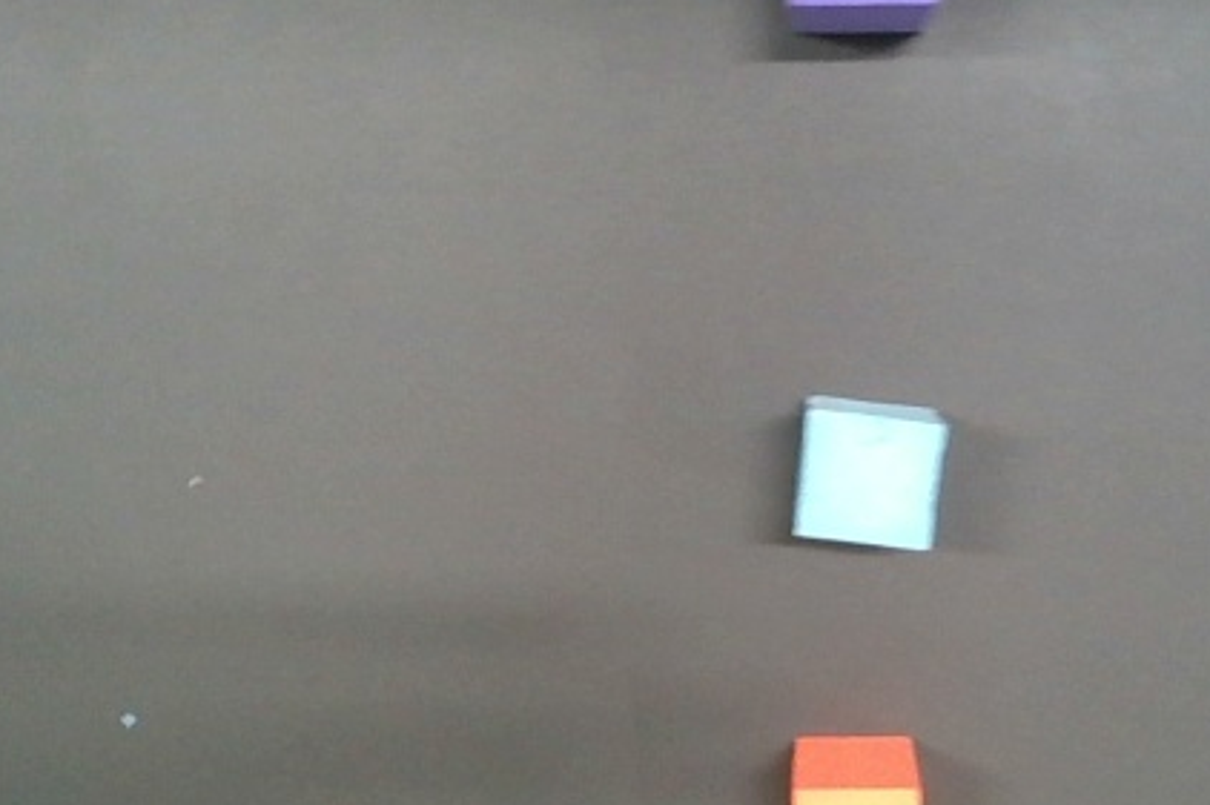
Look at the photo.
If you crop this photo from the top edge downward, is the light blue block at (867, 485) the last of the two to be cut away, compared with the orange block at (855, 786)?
no
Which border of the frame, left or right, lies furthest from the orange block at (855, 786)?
left
